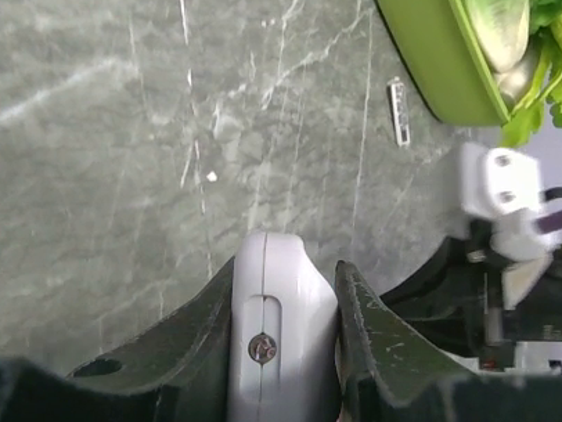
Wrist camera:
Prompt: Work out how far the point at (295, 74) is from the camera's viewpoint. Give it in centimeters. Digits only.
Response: 38.1

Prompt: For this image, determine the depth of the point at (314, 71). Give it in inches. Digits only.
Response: 15.7

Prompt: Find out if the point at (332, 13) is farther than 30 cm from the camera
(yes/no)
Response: yes

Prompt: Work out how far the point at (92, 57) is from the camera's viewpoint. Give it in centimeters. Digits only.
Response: 26.1

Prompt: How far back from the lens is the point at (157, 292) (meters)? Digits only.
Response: 0.270

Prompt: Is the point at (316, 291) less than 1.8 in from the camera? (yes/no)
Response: no

